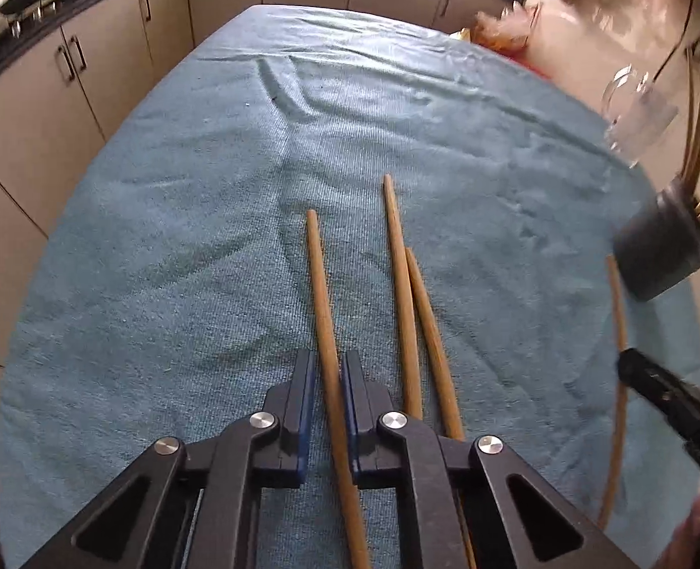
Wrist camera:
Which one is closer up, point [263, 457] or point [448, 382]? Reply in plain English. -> In the depth comparison of point [263, 457] and point [448, 382], the closer one is point [263, 457].
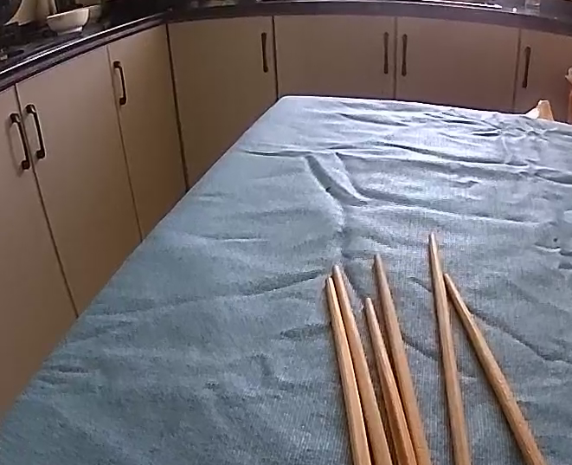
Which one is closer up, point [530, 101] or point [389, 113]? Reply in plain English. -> In the depth comparison of point [530, 101] and point [389, 113], the closer one is point [389, 113].
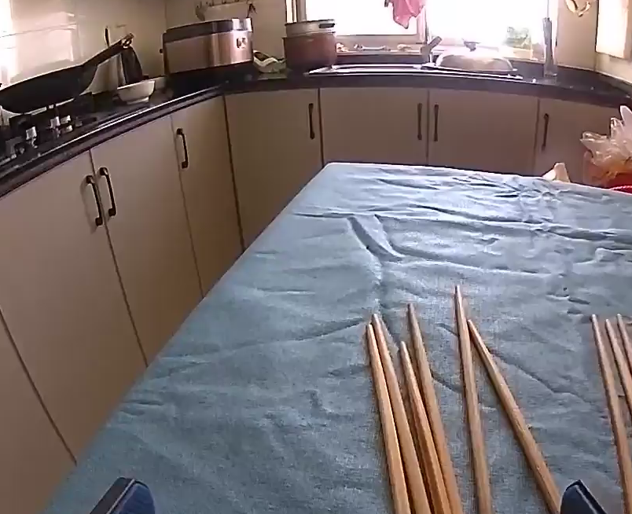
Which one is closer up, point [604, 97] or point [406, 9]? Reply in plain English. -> In the depth comparison of point [604, 97] and point [406, 9], the closer one is point [604, 97].
